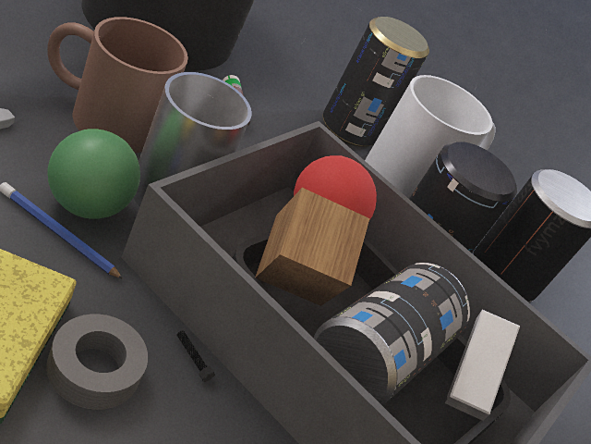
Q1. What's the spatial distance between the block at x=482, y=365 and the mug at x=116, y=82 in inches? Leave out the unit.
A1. 14.0

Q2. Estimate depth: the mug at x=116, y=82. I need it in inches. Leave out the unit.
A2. 24.5

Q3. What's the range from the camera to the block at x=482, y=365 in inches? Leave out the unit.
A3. 22.0

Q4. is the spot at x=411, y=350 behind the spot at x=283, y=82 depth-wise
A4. No.

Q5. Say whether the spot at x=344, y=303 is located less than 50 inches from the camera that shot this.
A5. Yes.

